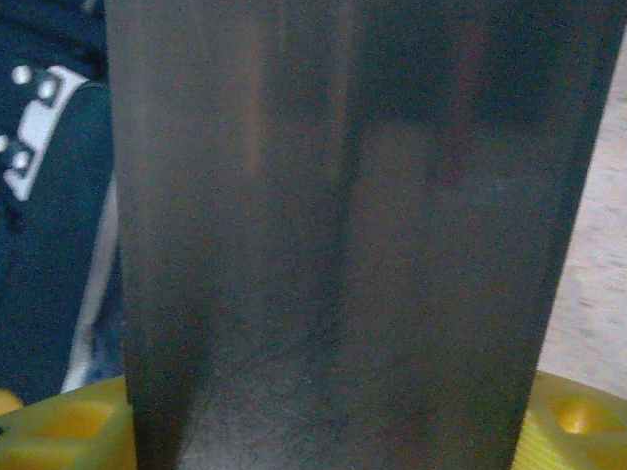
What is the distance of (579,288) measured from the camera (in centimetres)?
18.1

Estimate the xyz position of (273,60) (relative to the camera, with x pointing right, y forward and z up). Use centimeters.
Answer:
(-0.5, 5.0, 2.2)

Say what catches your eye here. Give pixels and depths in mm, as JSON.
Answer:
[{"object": "dark flat slab", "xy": [335, 194], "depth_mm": 54}]

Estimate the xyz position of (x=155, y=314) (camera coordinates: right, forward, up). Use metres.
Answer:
(-0.025, 0.061, -0.012)

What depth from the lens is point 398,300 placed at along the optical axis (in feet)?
0.190

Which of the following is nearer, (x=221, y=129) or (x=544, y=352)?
(x=221, y=129)

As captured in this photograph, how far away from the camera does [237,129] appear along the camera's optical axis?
0.052m

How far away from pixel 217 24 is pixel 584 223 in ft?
0.631

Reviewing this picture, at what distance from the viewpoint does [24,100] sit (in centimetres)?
31.0

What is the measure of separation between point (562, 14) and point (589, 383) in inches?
7.44

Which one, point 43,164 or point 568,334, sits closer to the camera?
point 568,334

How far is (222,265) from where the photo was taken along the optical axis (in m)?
0.058

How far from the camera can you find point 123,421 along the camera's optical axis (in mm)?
66

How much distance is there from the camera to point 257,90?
0.051 metres

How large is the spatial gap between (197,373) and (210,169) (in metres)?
0.032

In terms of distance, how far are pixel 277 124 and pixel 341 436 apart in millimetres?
50

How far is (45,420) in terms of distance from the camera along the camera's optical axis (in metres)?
0.068

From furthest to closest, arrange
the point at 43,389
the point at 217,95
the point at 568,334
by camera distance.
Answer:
the point at 43,389 → the point at 568,334 → the point at 217,95
